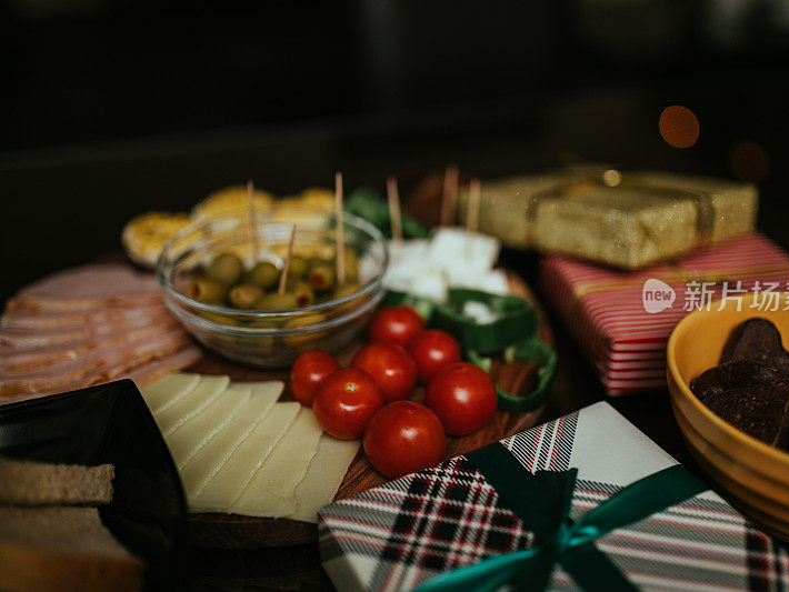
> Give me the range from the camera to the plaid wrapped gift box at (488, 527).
About 32.0 centimeters.
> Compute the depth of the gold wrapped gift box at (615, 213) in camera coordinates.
About 47.6 centimeters.
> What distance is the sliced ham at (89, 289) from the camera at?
About 52.1 centimeters.
